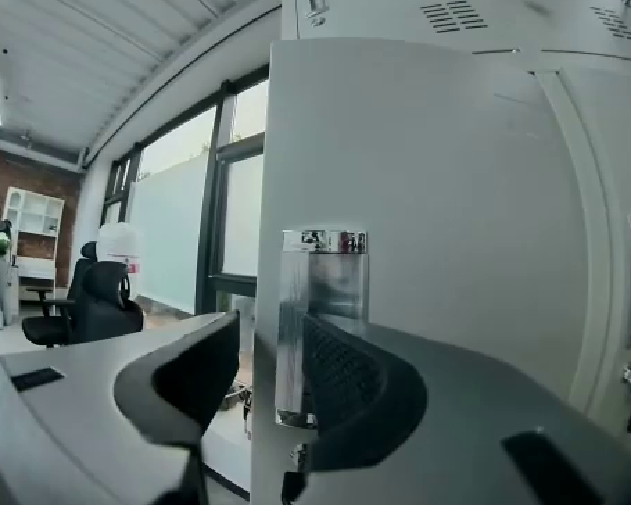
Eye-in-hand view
If you stretched a string from the spot at x=133, y=88 straight to the spot at x=150, y=203, how long would it be (metres)? Round it. Return JSON.
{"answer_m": 1.3}

dist the spot at x=182, y=214 to the spot at x=296, y=54 (metres)? Round it. Return JSON.
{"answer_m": 1.7}

In this picture, how far from the camera is the spot at x=150, y=203 (metres)? Round it. Return JSON.
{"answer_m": 1.6}

From this vantage point, how far off is the spot at x=147, y=232 (metres)? Round it. Return JSON.
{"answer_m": 1.6}

